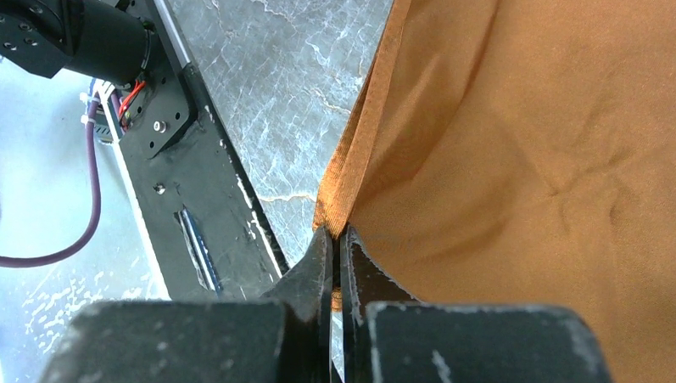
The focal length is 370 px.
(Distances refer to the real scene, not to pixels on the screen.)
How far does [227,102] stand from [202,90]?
0.111 ft

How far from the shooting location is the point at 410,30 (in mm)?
192

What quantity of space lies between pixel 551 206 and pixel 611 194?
2.4 centimetres

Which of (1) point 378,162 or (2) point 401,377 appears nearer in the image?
(2) point 401,377

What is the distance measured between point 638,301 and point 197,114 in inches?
12.22

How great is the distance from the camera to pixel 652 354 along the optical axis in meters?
0.15

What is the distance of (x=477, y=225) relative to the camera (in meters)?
0.19

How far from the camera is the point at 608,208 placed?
0.524 ft

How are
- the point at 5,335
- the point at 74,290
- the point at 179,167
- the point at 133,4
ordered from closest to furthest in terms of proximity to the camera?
1. the point at 179,167
2. the point at 133,4
3. the point at 74,290
4. the point at 5,335

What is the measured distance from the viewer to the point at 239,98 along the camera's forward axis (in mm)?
286

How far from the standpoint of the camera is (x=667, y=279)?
0.15 m

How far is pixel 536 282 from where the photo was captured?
0.17m

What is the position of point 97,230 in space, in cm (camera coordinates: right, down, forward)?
(-24.3, 4.0, 37.1)

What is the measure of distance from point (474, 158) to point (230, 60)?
20.8cm

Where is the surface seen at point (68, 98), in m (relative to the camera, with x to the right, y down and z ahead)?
(-0.310, -0.106, 0.422)

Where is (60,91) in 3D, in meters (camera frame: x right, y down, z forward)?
(-0.327, -0.118, 0.433)

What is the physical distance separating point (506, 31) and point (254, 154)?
0.593ft

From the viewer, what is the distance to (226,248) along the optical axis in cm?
28.1

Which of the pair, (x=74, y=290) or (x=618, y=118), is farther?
(x=74, y=290)

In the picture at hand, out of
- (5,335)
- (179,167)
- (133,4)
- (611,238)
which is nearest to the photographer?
(611,238)

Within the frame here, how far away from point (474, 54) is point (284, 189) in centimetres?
14.6

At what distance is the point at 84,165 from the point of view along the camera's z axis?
394 mm

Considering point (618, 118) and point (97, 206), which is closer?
point (618, 118)
